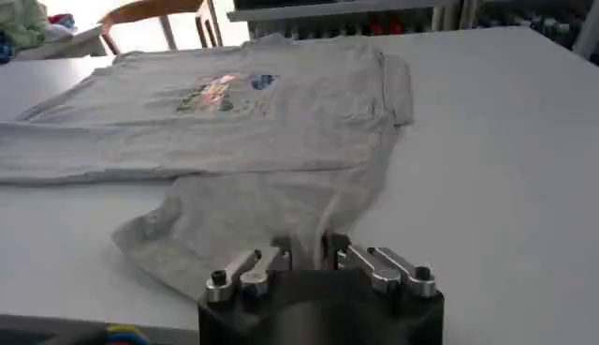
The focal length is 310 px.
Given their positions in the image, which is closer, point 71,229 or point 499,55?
point 71,229

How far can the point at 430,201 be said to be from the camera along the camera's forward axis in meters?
0.239

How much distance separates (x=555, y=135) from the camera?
0.929 feet

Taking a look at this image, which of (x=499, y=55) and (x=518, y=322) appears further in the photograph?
(x=499, y=55)

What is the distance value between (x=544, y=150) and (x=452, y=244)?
14.4 cm

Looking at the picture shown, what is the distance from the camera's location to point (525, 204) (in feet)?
0.748

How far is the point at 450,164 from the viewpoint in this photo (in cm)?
26.6

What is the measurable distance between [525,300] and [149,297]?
22.9cm

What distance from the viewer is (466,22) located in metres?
1.144

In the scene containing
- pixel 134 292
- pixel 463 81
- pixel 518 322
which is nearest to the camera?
pixel 518 322

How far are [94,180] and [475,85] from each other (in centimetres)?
42.2

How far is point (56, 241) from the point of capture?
0.239 meters

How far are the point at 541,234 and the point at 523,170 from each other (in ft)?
0.220

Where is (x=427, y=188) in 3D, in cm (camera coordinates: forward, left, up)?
(24.8, -10.0, -0.8)

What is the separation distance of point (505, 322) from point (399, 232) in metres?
0.078

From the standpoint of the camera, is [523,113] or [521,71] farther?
[521,71]

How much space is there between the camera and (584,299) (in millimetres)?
175

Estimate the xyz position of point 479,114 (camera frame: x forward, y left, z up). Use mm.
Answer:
(316, -181, 65)

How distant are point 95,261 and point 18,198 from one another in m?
0.136

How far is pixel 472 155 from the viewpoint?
0.896ft

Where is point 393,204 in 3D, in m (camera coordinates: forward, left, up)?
(0.238, -0.070, -0.020)

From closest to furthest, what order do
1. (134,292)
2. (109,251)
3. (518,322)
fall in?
(518,322) → (134,292) → (109,251)

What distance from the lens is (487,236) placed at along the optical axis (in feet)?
0.692
